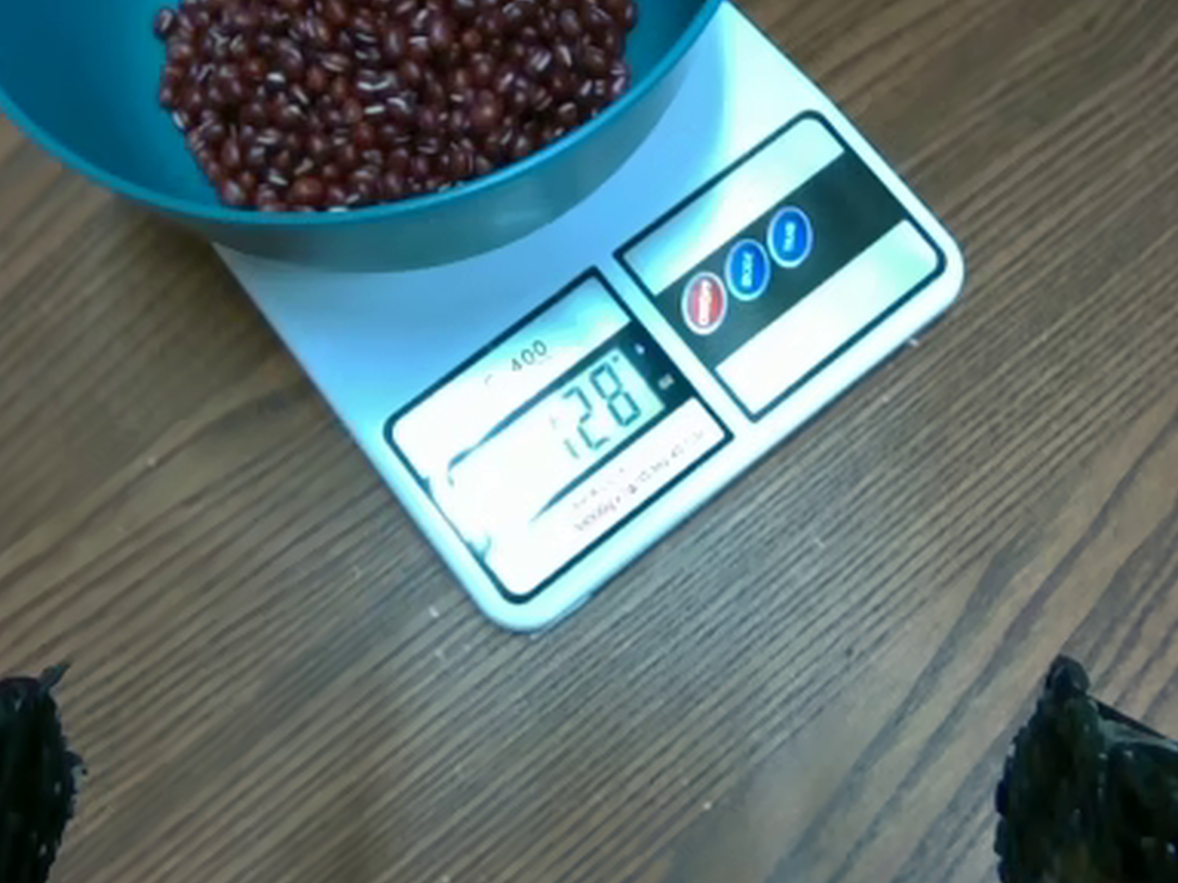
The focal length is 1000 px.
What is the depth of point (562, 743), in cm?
23.8
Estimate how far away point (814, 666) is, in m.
0.240
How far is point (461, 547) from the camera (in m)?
0.239
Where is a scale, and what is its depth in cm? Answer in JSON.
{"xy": [562, 378], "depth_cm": 24.8}
